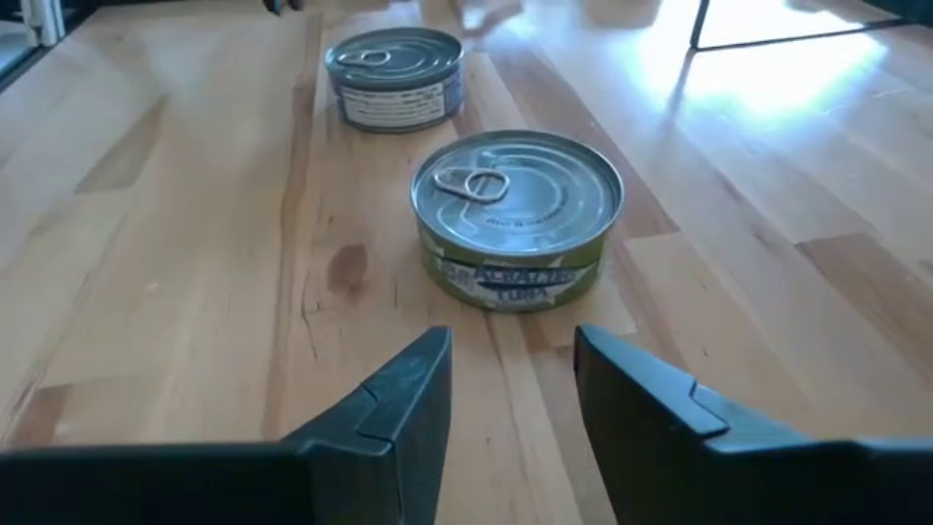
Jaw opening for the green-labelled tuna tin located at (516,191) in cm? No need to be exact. About 7 cm
